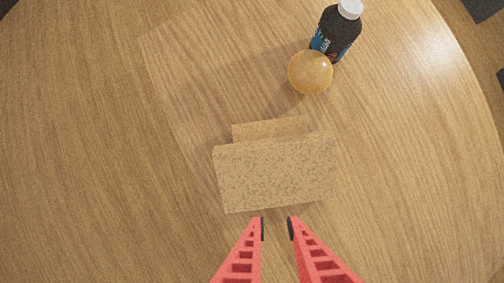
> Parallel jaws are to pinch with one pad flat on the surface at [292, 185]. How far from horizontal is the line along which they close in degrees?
Around 66°.
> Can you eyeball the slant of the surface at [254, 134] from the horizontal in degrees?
Around 0°.
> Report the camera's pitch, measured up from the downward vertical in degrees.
Around 5°.
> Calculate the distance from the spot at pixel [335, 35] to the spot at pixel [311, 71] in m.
Around 0.057 m.
